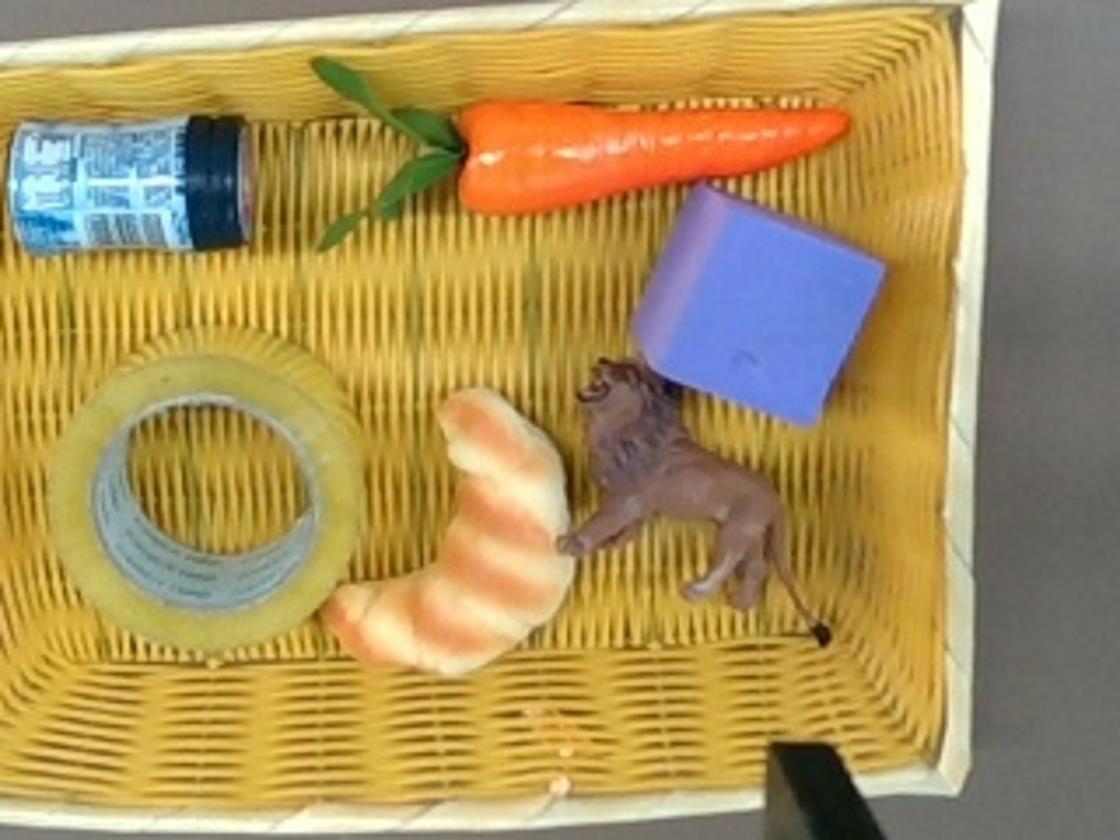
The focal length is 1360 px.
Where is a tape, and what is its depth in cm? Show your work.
Pixel: (183, 596)
Edge pixels: (50, 491), (362, 491)
Size in pixels = 362 − 50 = 312 px
Physical size ≈ 11.1 cm
Distance = focal length × physical size / size in pixels = 1360 × 11.1 / 312 = 48.4 cm
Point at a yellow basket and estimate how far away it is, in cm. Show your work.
Pixel: (642, 708)
Edge pixels: (400, 16), (460, 823)
Size in pixels = √((460 − 400)² + (823 − 16)²) = 809 px
Physical size ≈ 28.5 cm
Distance = focal length × physical size / size in pixels = 1360 × 28.5 / 809 = 47.9 cm
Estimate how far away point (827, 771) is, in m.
0.14
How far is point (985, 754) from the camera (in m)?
0.56
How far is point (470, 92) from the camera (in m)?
0.49
